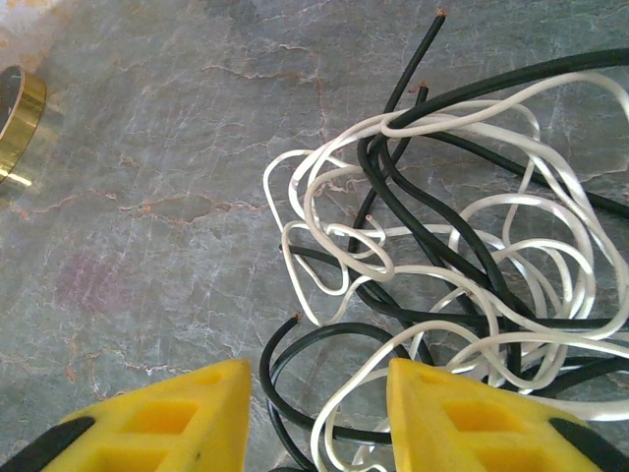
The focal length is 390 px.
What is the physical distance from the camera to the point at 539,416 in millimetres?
64

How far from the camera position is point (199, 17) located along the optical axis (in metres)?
0.281

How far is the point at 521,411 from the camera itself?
0.066 meters

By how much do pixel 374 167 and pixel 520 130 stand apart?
5.9 centimetres

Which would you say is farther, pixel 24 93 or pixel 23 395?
pixel 24 93

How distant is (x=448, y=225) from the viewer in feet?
0.432

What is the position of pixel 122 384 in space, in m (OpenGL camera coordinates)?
(-0.097, -0.075, -0.188)

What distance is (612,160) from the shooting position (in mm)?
117

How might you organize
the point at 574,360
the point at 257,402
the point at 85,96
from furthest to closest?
the point at 85,96 → the point at 257,402 → the point at 574,360

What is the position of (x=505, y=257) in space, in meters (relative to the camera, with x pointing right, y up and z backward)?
(0.059, -0.008, -0.120)

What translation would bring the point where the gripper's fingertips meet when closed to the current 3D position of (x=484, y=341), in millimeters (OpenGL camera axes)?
(42, 7, -5)

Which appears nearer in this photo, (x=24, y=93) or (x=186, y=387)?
(x=186, y=387)

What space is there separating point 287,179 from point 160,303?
9.1 cm

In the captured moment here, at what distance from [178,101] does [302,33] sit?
3.76 inches

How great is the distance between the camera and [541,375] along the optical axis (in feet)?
0.319

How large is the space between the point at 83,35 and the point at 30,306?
0.946 ft

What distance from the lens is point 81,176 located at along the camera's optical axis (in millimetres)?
285

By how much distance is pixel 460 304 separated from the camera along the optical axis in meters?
0.123

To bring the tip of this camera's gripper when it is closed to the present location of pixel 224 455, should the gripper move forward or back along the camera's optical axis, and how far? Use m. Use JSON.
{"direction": "back", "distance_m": 0.022}

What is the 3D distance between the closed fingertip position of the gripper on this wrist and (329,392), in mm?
48

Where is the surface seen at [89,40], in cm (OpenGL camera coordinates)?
(-22.5, 18.9, -37.5)

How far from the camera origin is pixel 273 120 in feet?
0.658

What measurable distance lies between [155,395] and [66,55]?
1.480 feet

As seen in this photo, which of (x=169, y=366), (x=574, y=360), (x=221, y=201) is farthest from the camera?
(x=221, y=201)

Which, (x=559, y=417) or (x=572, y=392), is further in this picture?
(x=572, y=392)

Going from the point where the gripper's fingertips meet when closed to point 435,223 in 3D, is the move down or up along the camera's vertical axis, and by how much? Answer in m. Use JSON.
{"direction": "up", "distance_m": 0.038}

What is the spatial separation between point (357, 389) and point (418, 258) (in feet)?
0.165
